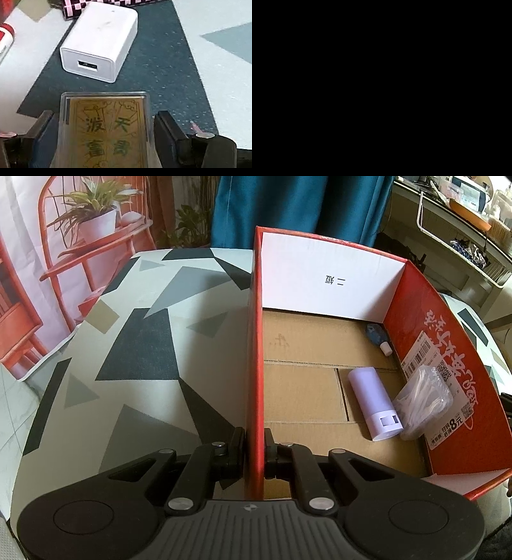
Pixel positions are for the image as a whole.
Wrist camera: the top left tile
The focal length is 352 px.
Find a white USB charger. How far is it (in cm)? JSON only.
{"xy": [99, 43], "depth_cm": 22.1}
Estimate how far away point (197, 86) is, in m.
0.222
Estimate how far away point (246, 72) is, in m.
0.230
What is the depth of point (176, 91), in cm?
22.1
